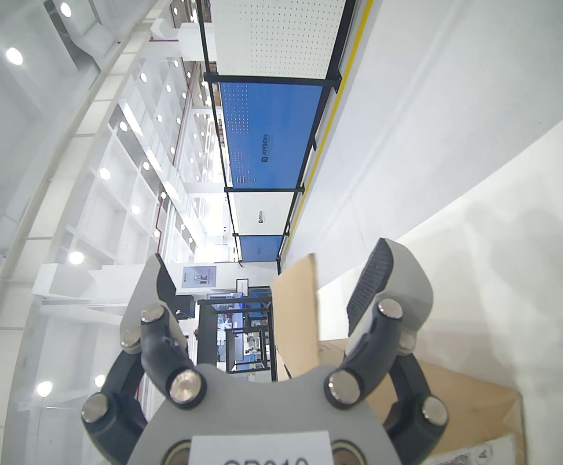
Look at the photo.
[request] distance camera the spot at pixel <304, 127>
(Unit: m)
[reply] 2.32m.
[request] distance camera the spot at pixel <472, 83>
(Unit: m)
[reply] 0.73m.
[request] distance camera the spot at pixel <44, 290>
(Unit: m)
[reply] 3.02m.
[request] distance camera the spot at pixel <268, 123>
(Unit: m)
[reply] 2.23m.
[request] distance camera the spot at pixel <306, 124>
(Unit: m)
[reply] 2.28m.
[request] distance camera the spot at pixel <287, 131>
(Unit: m)
[reply] 2.34m.
[request] How far is the spot at pixel <238, 160> from where the picture was taken, in m?
[reply] 2.63m.
